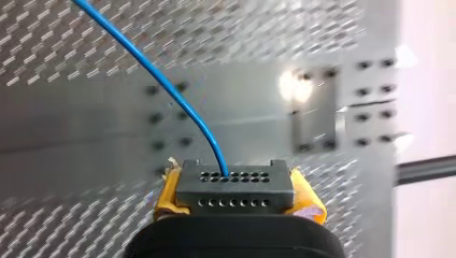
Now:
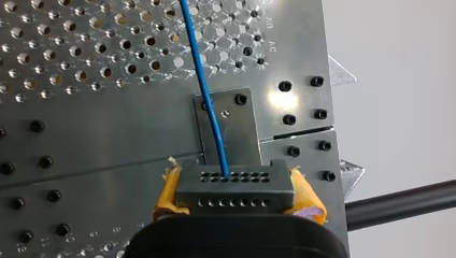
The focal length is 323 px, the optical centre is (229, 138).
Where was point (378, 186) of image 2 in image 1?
[418, 153]
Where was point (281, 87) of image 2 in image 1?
[360, 66]
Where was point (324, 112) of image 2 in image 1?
[390, 87]
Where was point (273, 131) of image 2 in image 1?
[349, 101]
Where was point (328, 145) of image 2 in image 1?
[390, 114]
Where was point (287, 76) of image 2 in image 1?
[366, 58]
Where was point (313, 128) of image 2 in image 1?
[380, 100]
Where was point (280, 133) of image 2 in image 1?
[354, 103]
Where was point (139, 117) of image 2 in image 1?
[251, 81]
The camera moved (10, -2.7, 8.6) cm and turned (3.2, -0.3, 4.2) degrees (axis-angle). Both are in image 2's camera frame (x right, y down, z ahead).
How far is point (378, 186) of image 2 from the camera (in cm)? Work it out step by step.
Same point in image 1: (418, 153)
Lens distortion: small
Without the rotation = (418, 153) rotated by (-3.2, 0.3, -4.2) degrees = (422, 157)
Shift in x = 422 − 378 = 44 px
Pixels from centre = 422 − 229 = 193 px
Depth = (focal length × move right − pixels from centre × move ahead) ÷ shift = (323 × 10 − 193 × 8.6) ÷ 44 = (3230 − 1659.8) ÷ 44 = 1570.2 ÷ 44 = 35.7 cm
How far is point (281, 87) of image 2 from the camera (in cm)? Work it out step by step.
Same point in image 1: (360, 66)
Lens distortion: small
Without the rotation = (360, 66) rotated by (-3.2, 0.3, -4.2) degrees = (356, 75)
Shift in x = 356 − 281 = 75 px
Pixels from centre = 356 − 229 = 127 px
Depth = (focal length × move right − pixels from centre × move ahead) ÷ shift = (323 × 10 − 127 × 8.6) ÷ 75 = (3230 − 1092.2) ÷ 75 = 2137.8 ÷ 75 = 28.5 cm
